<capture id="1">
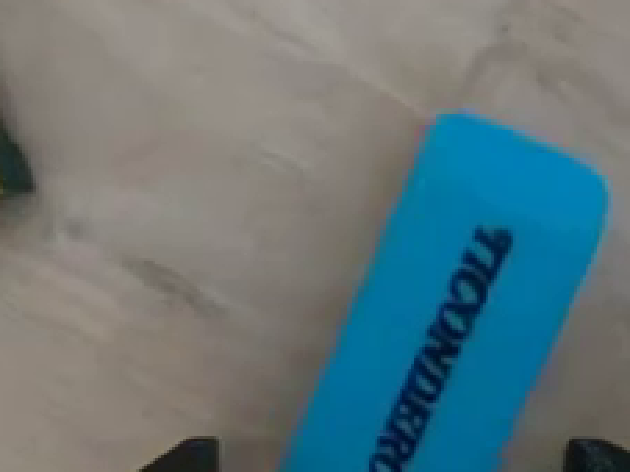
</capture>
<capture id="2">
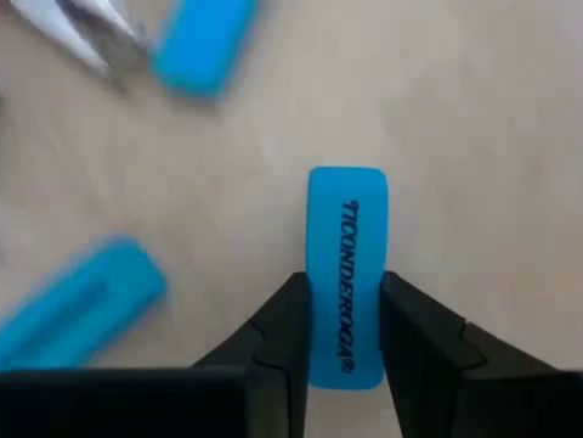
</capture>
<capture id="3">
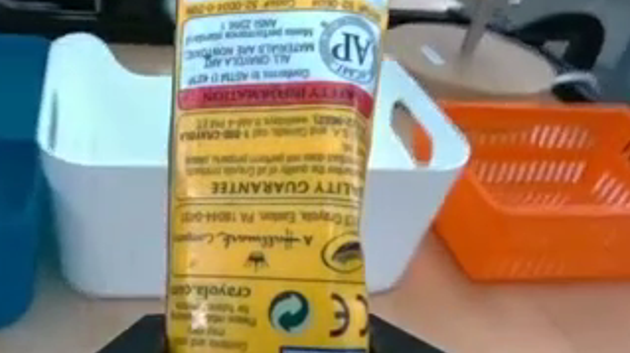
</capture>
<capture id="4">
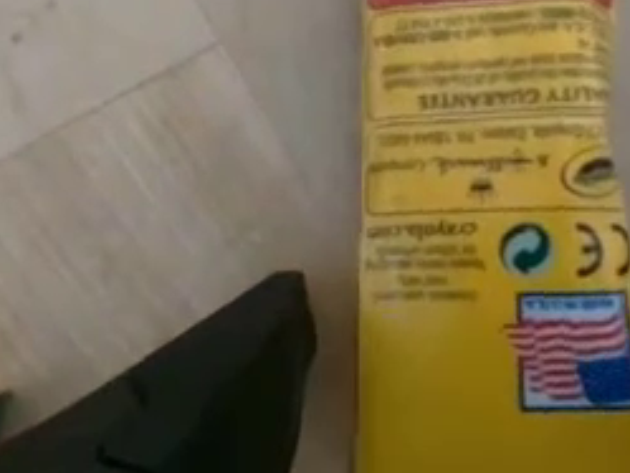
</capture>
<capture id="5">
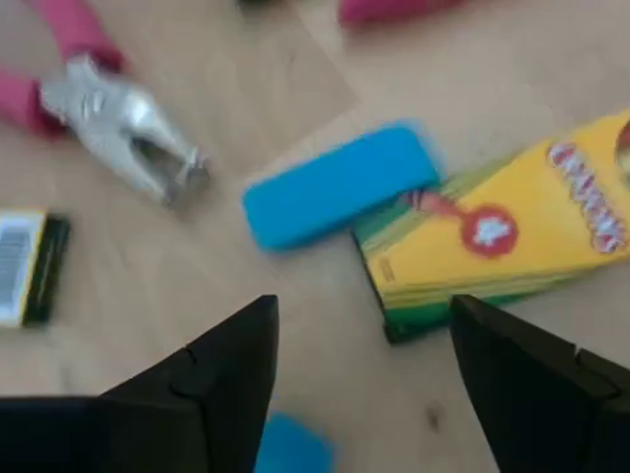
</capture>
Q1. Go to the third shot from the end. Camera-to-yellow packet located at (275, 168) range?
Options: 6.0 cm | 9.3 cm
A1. 9.3 cm

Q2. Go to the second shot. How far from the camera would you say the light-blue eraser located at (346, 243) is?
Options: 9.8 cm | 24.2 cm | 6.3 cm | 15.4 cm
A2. 9.8 cm

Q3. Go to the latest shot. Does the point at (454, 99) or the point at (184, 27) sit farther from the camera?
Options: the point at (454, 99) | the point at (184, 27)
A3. the point at (184, 27)

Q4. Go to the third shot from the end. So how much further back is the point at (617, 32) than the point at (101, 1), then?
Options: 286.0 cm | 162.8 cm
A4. 286.0 cm

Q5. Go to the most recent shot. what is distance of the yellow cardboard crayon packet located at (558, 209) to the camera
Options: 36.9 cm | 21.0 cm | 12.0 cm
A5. 12.0 cm

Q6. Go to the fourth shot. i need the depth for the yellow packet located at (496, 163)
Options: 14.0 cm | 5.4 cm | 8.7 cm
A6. 8.7 cm

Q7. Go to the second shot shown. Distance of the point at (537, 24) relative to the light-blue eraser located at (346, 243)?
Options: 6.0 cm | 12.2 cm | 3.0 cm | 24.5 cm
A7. 12.2 cm

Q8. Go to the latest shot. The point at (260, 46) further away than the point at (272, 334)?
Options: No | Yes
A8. Yes

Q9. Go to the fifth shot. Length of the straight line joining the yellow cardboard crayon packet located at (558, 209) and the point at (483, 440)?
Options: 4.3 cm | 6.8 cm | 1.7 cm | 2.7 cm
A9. 6.8 cm

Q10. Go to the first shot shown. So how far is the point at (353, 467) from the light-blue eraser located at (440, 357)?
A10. 1.6 cm.

